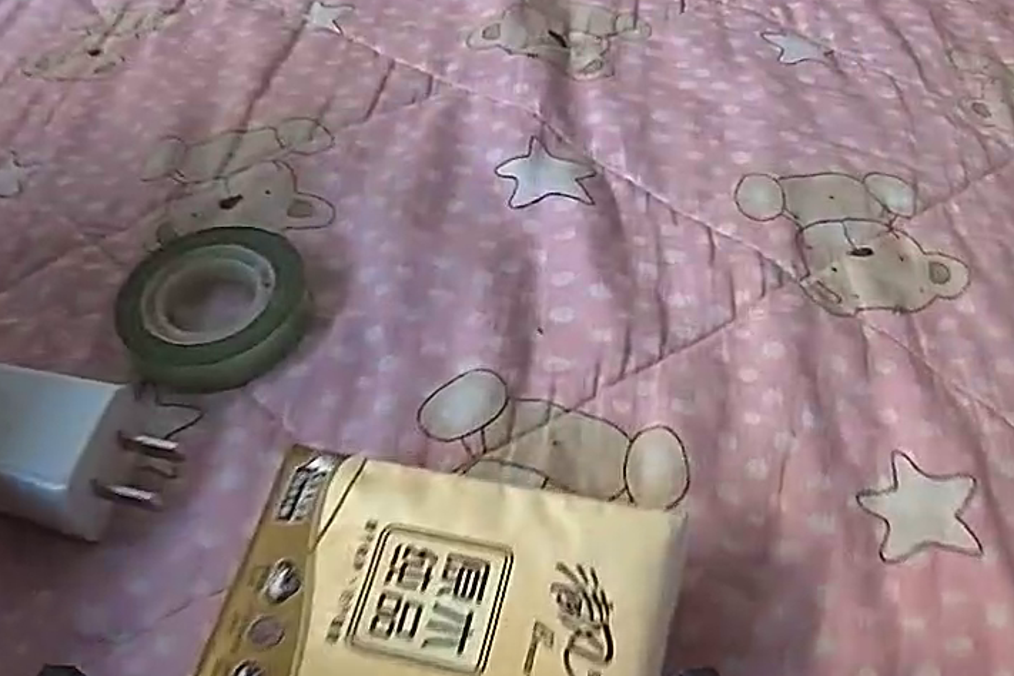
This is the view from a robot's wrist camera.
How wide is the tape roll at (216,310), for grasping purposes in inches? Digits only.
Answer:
1.9
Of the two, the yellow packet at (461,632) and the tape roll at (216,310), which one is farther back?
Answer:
tape roll
